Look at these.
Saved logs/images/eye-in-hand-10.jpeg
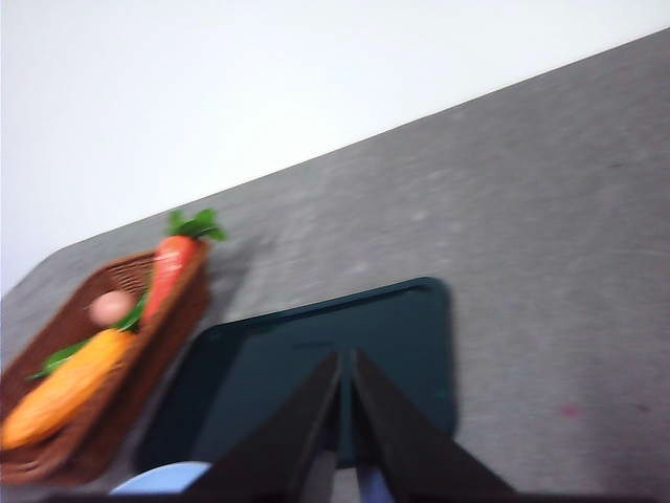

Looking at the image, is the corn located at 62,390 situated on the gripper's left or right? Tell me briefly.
The corn located at 62,390? left.

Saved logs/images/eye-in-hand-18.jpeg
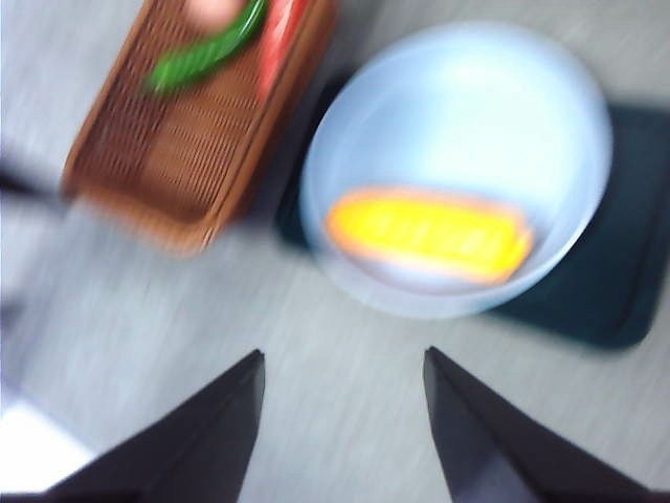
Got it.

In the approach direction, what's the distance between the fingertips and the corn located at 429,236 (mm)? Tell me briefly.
Roughly 170 mm.

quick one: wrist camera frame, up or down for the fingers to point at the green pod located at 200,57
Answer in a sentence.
It has to go up to point at the green pod located at 200,57.

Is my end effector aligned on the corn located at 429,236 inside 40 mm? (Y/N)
N

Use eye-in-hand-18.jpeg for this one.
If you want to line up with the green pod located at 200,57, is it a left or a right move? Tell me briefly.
My answer: left.

